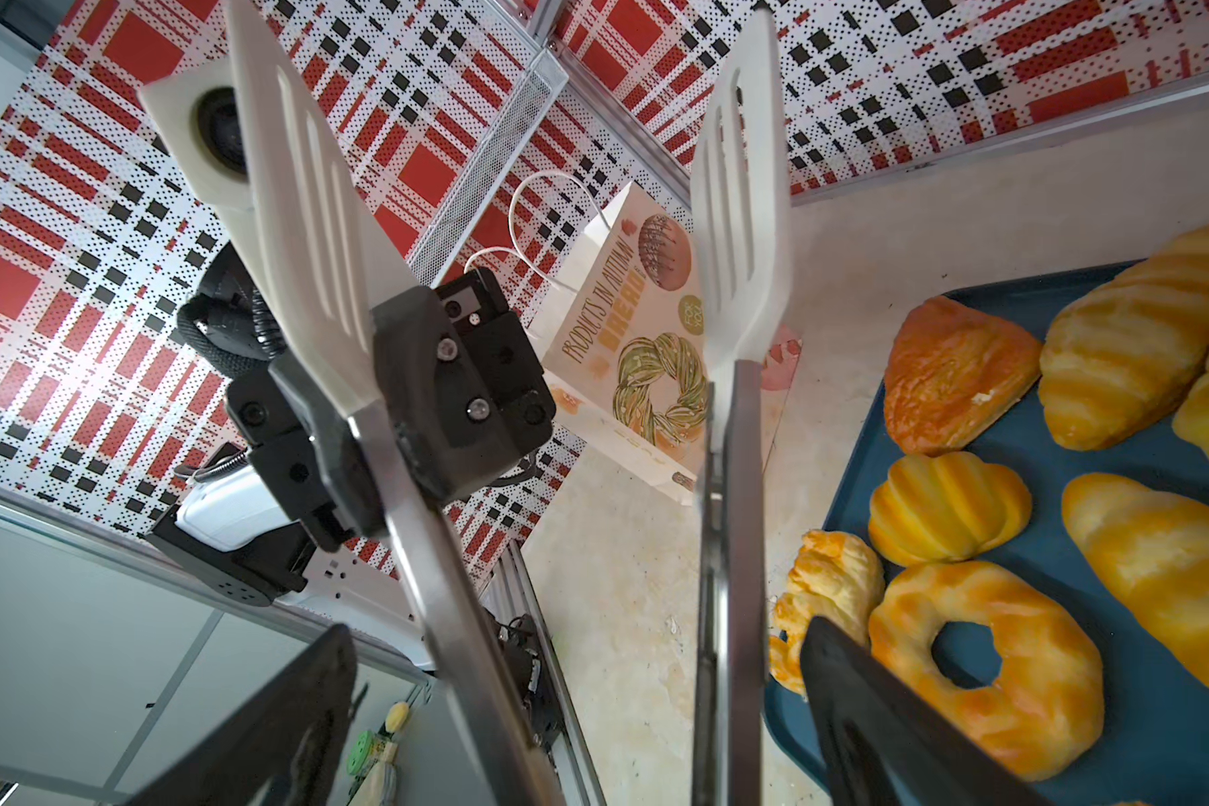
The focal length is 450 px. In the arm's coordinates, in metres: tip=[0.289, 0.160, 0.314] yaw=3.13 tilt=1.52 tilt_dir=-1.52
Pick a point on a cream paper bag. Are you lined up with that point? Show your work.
Cream paper bag: at (623, 334)
Where the gripper would land if lowered vertically: (567, 651)
Offset right in the picture: about -0.028 m (as if seen from straight overhead; perspective puts the point's pixel right of the landing spot)
Offset up in the picture: about 0.323 m
Picture right, in the arm's axes = (cos(yaw), sin(yaw)) = (cos(3.13), sin(3.13)) = (-1.000, 0.012)
Picture up, in the arm's axes = (-sin(yaw), cos(yaw)) = (-0.012, -1.000)
Move = offset right * picture right + offset up * picture up = -0.028 * (-1.000, 0.012) + 0.323 * (-0.012, -1.000) = (0.024, -0.323) m
Goal = tip + move = (0.289, 0.160) + (0.024, -0.323) = (0.313, -0.163) m
Distance to move = sqrt(0.024^2 + (-0.323)^2) = 0.324 m
Lined up (within 0.02 m)? 0.324 >= 0.02, so no
